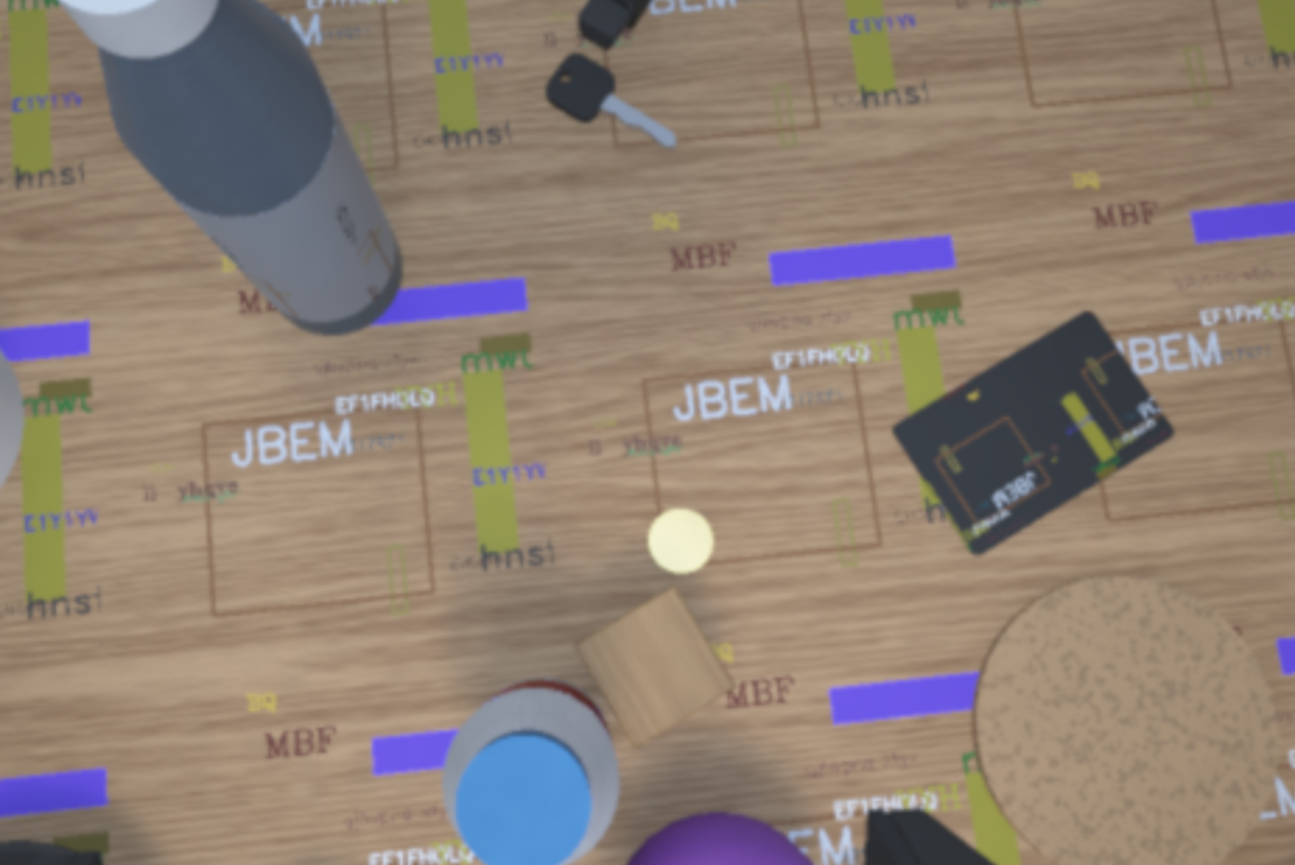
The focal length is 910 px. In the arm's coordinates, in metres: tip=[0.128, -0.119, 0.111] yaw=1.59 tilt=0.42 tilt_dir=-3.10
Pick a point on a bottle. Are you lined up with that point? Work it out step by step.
Bottle: at (532, 776)
Spot straight below the gripper: (534, 749)
Error right in the picture ~ -0.001 m
Error up in the picture ~ -0.005 m
Picture right, in the arm's axes = (cos(yaw), sin(yaw)) = (cos(1.59), sin(1.59)) = (-0.019, 1.000)
Picture up, in the arm's axes = (-sin(yaw), cos(yaw)) = (-1.000, -0.019)
Move = error right * picture right + error up * picture up = -0.001 * (-0.019, 1.000) + (-0.005) * (-1.000, -0.019) = (0.005, -0.001) m
Goal = tip + move = (0.128, -0.119) + (0.005, -0.001) = (0.133, -0.120) m
Distance to move = sqrt(0.005**2 + (-0.001)**2) = 0.005 m
Lined up (within 0.02 m)? 0.005 < 0.02, so yes
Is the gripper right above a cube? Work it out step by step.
Cube: at (655, 667)
Spot straight below the gripper: (534, 749)
Error right in the picture ~ 0.033 m
Error up in the picture ~ 0.014 m
Picture right, in the arm's axes = (cos(yaw), sin(yaw)) = (cos(1.59), sin(1.59)) = (-0.019, 1.000)
Picture up, in the arm's axes = (-sin(yaw), cos(yaw)) = (-1.000, -0.019)
Move = error right * picture right + error up * picture up = 0.033 * (-0.019, 1.000) + 0.014 * (-1.000, -0.019) = (-0.015, 0.033) m
Goal = tip + move = (0.128, -0.119) + (-0.015, 0.033) = (0.113, -0.086) m
Distance to move = sqrt((-0.015)**2 + 0.033**2) = 0.036 m
Lined up (within 0.02 m)? 0.036 >= 0.02, so no
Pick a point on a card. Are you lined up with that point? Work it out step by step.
Card: at (1033, 432)
Spot straight below the gripper: (534, 749)
Error right in the picture ~ 0.174 m
Error up in the picture ~ 0.087 m
Picture right, in the arm's axes = (cos(yaw), sin(yaw)) = (cos(1.59), sin(1.59)) = (-0.019, 1.000)
Picture up, in the arm's axes = (-sin(yaw), cos(yaw)) = (-1.000, -0.019)
Move = error right * picture right + error up * picture up = 0.174 * (-0.019, 1.000) + 0.087 * (-1.000, -0.019) = (-0.090, 0.172) m
Goal = tip + move = (0.128, -0.119) + (-0.090, 0.172) = (0.038, 0.053) m
Distance to move = sqrt((-0.090)**2 + 0.172**2) = 0.194 m
Lined up (within 0.02 m)? 0.194 >= 0.02, so no
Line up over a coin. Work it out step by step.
Coin: at (681, 541)
Spot straight below the gripper: (534, 749)
Error right in the picture ~ 0.047 m
Error up in the picture ~ 0.055 m
Picture right, in the arm's axes = (cos(yaw), sin(yaw)) = (cos(1.59), sin(1.59)) = (-0.019, 1.000)
Picture up, in the arm's axes = (-sin(yaw), cos(yaw)) = (-1.000, -0.019)
Move = error right * picture right + error up * picture up = 0.047 * (-0.019, 1.000) + 0.055 * (-1.000, -0.019) = (-0.056, 0.046) m
Goal = tip + move = (0.128, -0.119) + (-0.056, 0.046) = (0.072, -0.073) m
Distance to move = sqrt((-0.056)**2 + 0.046**2) = 0.072 m
Lined up already (within 0.02 m)? 0.072 >= 0.02, so no
